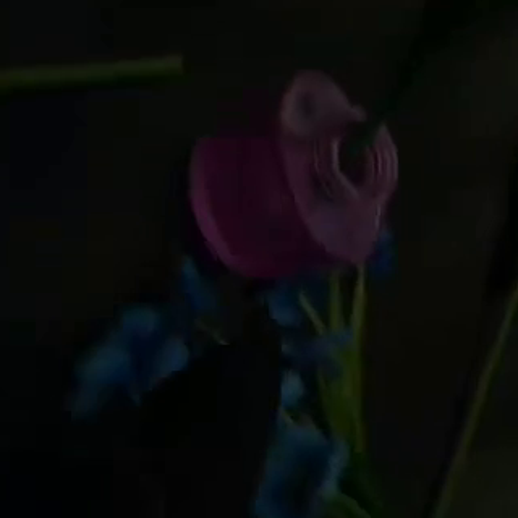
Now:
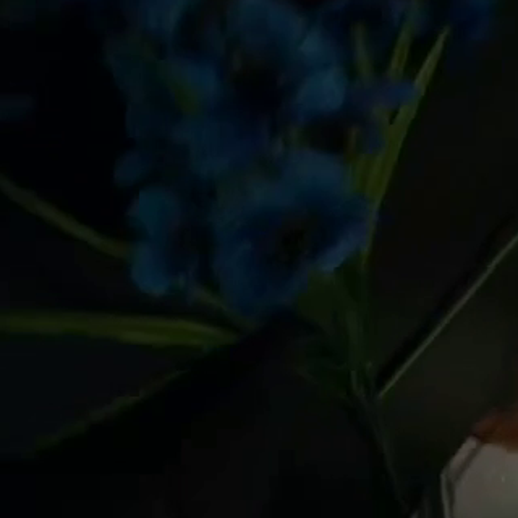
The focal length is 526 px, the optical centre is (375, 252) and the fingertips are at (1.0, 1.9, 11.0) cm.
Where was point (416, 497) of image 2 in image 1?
out of view
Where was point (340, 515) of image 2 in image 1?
out of view
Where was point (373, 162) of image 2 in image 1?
[342, 385]
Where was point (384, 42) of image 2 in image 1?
[320, 295]
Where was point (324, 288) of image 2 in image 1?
[333, 504]
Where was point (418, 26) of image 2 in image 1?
[341, 270]
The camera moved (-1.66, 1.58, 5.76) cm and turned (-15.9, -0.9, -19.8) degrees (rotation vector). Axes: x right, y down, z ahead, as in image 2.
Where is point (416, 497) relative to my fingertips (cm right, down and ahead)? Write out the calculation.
Same point in image 1: out of view, so can't triangulate
Depth ≈ 30.5 cm
Right of the camera = (x - centre x) * depth / focal length = (416 - 375) * 30.5 / 526 = 2.4 cm
Down from the camera = (y - centre y) * depth / focal length = (497 - 252) * 30.5 / 526 = 14.2 cm
Offset = (right, down, depth) - fingertips = (2.4, 14.2, 30.5) - (1.0, 1.9, 11.0) = (1.4, 12.3, 19.5) cm
Between the fingers? no
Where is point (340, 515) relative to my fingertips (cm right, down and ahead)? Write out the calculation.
Same point in image 1: out of view, so can't triangulate
Depth ≈ 26.2 cm
Right of the camera = (x - centre x) * depth / focal length = (340 - 375) * 26.2 / 526 = -1.7 cm
Down from the camera = (y - centre y) * depth / focal length = (515 - 252) * 26.2 / 526 = 13.1 cm
Offset = (right, down, depth) - fingertips = (-1.7, 13.1, 26.2) - (1.0, 1.9, 11.0) = (-2.7, 11.2, 15.2) cm
Between the fingers? no
